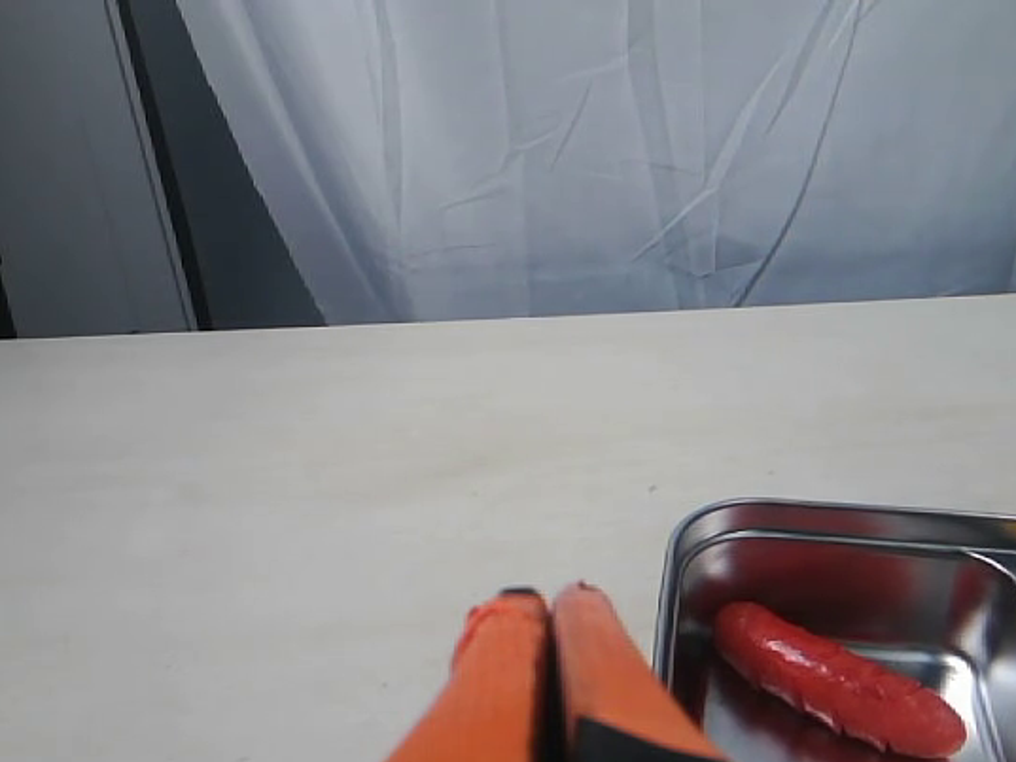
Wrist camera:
The sausage located at (871, 704) is approximately 0.03 m in width.
